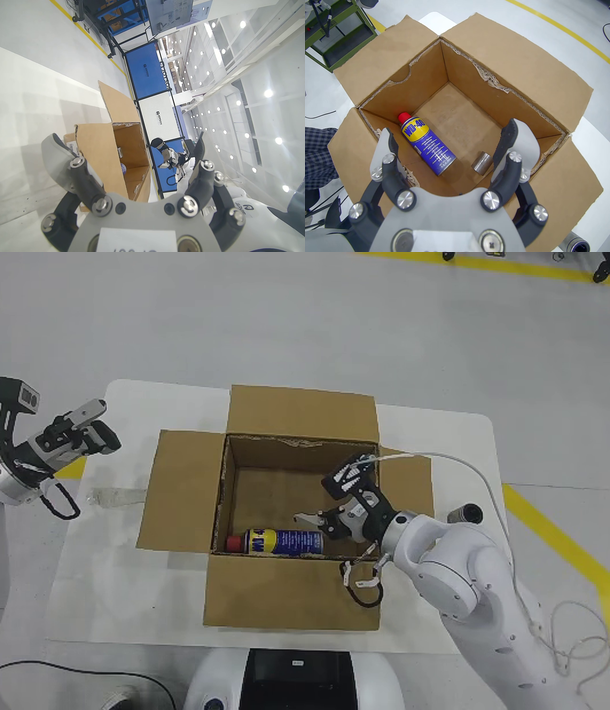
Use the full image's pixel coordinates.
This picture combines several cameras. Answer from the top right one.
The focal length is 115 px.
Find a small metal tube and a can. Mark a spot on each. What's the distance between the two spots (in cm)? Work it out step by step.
Small metal tube: pixel (481, 164), depth ≈ 27.9 cm
Can: pixel (427, 145), depth ≈ 27.3 cm
Offset in the image plane ≈ 14.0 cm
Depth offset = 27.9 - 27.3 = 0.6 cm
Straight-line distance = sqrt(offset in the image plane^2 + depth offset^2) = sqrt(14.0^2 + 0.6^2) = 14.0 cm
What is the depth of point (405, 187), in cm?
6.8
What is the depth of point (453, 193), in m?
0.272
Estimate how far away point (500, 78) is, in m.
0.199
